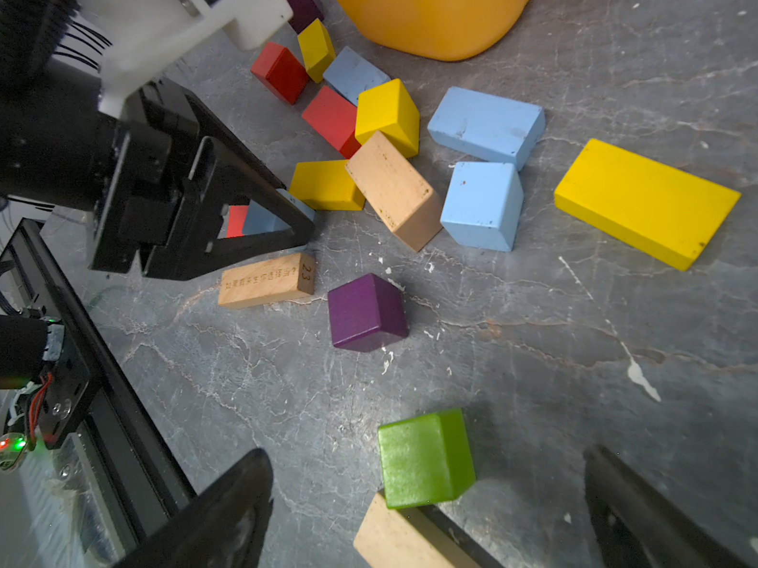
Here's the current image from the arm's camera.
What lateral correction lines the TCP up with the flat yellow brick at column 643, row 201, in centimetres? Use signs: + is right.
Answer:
8.9
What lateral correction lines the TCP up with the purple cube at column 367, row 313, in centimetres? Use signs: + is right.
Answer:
-3.0
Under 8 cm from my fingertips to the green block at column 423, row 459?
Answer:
yes
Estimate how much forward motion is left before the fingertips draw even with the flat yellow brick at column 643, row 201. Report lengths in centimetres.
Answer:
7.0
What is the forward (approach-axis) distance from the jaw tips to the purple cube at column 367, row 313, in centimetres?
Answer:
6.9
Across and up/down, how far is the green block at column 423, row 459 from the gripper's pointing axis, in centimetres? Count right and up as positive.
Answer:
-0.2, -2.8
